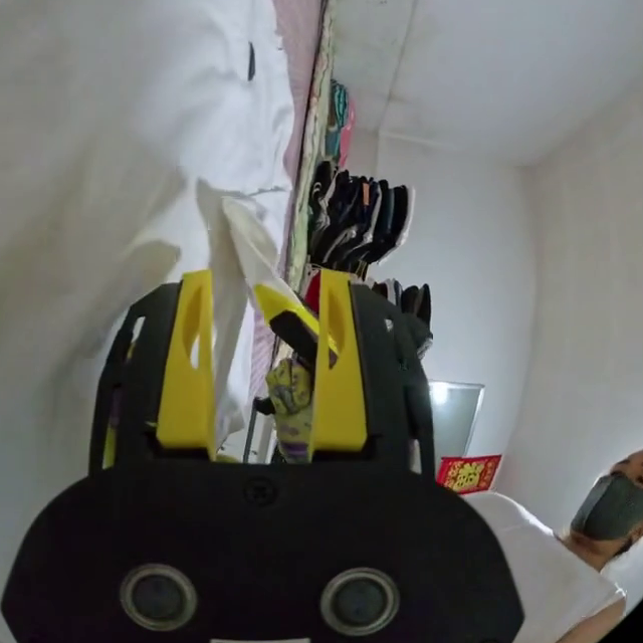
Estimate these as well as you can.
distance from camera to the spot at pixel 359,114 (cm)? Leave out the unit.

232.3

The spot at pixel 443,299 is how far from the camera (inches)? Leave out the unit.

109.5

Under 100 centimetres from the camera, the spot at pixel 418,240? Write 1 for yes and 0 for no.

0

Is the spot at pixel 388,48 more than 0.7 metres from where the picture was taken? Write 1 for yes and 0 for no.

1

